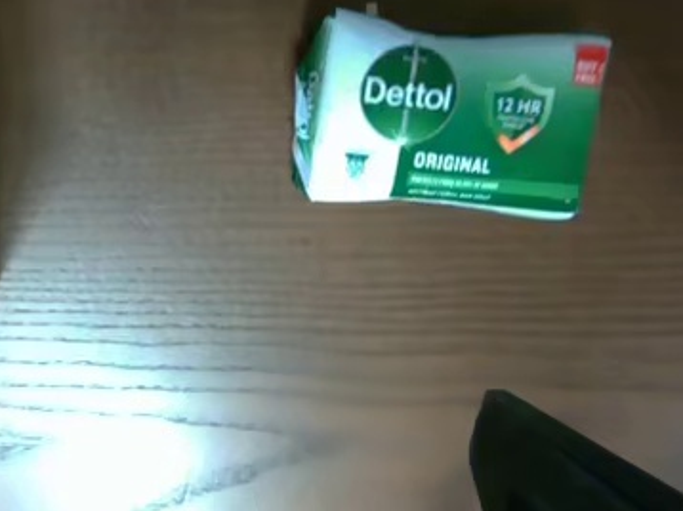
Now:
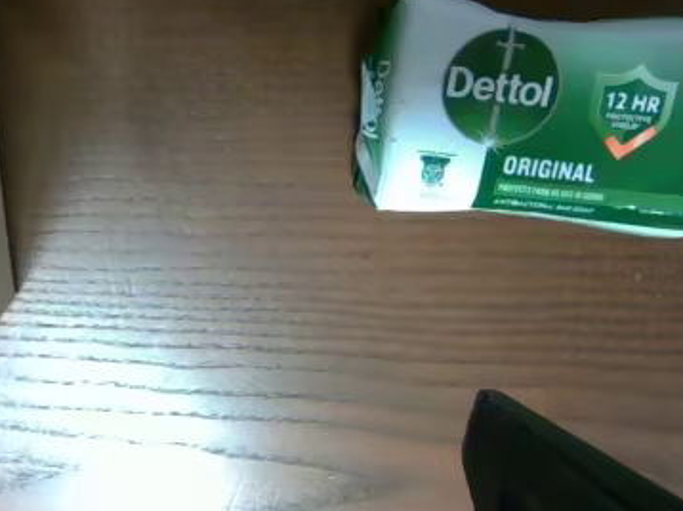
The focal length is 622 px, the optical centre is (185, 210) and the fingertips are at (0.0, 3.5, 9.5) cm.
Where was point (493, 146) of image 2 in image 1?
[405, 144]
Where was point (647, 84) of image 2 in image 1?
[529, 90]
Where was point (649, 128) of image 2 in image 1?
[533, 127]
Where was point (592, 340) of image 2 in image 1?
[497, 311]
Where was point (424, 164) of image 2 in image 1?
[348, 161]
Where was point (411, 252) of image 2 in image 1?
[342, 238]
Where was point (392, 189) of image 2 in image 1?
[321, 183]
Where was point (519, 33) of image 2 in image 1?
[422, 48]
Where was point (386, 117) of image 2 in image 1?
[315, 120]
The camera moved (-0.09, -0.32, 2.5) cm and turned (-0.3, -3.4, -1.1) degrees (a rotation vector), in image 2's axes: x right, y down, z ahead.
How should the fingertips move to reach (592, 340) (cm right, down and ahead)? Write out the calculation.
In image 1: (497, 311)
Lens distortion: small
Corrected for the turn = (497, 311) rotated by (0.3, 3.4, 1.1) degrees = (542, 317)
Shift in x = 542 - 592 = -50 px
Pixels from centre = 542 - 185 = 357 px
Depth = (focal length * move right - pixels from centre * move ahead) / shift = (622 * (-0.09) - 357 * 2.5) / (-50) = (-55.98 - 892.5) / (-50) = -948.48 / (-50) = 19.0 cm
Right of the camera ~ 12.6 cm
Down from the camera ~ 4.0 cm
Offset = (right, down, depth) - fingertips = (12.6, 4.0, 19.0) - (0.0, 3.5, 9.5) = (12.6, 0.5, 9.5) cm
Is that point where the fingertips would close? no
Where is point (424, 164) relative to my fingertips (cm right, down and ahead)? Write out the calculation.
In image 1: (348, 161)
Lens distortion: small
Corrected for the turn = (348, 161) rotated by (0.3, 3.4, 1.1) degrees = (389, 160)
Shift in x = 389 - 424 = -35 px
Pixels from centre = 389 - 185 = 204 px
Depth = (focal length * move right - pixels from centre * move ahead) / shift = (622 * (-0.09) - 204 * 2.5) / (-35) = (-55.98 - 510) / (-35) = -565.98 / (-35) = 16.2 cm
Right of the camera = (x - centre x) * depth / focal length = (424 - 185) * 16.2 / 622 = 6.2 cm
Down from the camera = (y - centre y) * depth / focal length = (164 - 210) * 16.2 / 622 = -1.2 cm
Offset = (right, down, depth) - fingertips = (6.2, -1.2, 16.2) - (0.0, 3.5, 9.5) = (6.2, -4.7, 6.7) cm
Is that point where the fingertips would close? no
